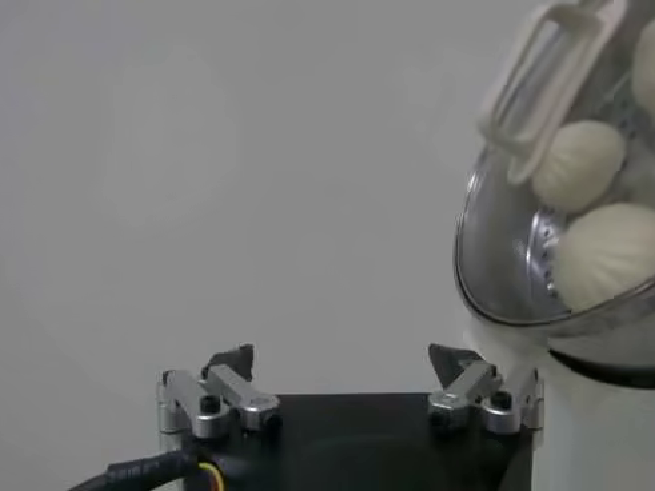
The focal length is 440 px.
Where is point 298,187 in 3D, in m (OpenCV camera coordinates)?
(-0.041, -0.079, 0.602)

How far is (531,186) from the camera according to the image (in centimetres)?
39.0

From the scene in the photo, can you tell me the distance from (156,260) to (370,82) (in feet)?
1.25

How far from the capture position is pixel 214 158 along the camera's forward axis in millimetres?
594

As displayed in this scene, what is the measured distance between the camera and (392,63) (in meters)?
0.58

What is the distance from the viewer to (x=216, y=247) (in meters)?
0.61

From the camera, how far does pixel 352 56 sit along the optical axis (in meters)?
0.57

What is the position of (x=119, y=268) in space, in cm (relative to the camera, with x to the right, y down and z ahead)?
(-29.7, 3.3, 61.6)

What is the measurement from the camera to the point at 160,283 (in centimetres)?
62.0

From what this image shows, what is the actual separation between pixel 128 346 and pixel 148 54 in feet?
1.35

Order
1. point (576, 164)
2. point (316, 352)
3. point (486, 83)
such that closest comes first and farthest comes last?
point (576, 164), point (486, 83), point (316, 352)

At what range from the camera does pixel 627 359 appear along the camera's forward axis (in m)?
0.23

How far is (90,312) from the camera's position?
62.6 centimetres

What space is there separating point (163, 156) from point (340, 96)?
254mm

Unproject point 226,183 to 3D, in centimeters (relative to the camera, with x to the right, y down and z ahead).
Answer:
(-14.0, -8.5, 60.0)

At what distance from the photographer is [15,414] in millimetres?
649

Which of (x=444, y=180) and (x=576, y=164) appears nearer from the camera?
(x=576, y=164)

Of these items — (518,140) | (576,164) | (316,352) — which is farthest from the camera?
(316,352)

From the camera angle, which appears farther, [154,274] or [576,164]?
[154,274]

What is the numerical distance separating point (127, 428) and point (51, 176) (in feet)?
1.28

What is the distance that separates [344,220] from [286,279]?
0.386 feet

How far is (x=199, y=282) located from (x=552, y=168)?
465 millimetres
